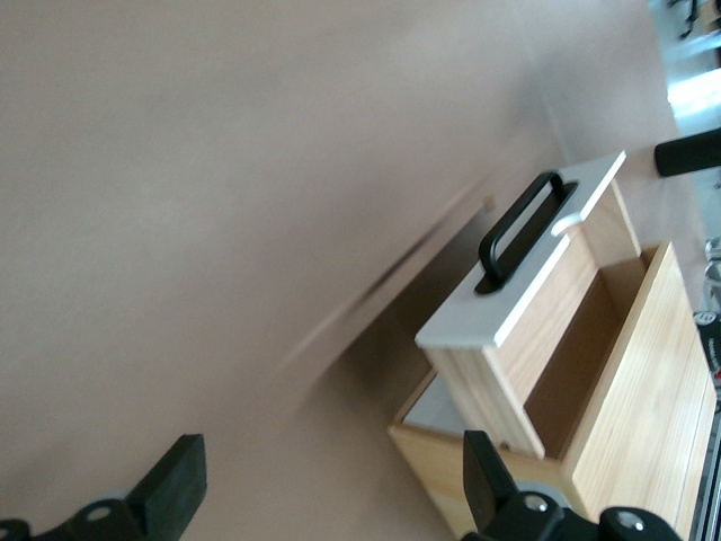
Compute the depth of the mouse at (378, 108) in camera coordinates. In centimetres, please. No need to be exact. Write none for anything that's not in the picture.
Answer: none
How far is the surface at (530, 225) away from the surface at (314, 61)? In centimetres, please. No need to be exact.
Answer: 27 cm
Find the distance between the drawer at (541, 327) and the camera. In centimetres, please. No need to be exact. Write none for anything that's not in the picture.
Answer: 45 cm
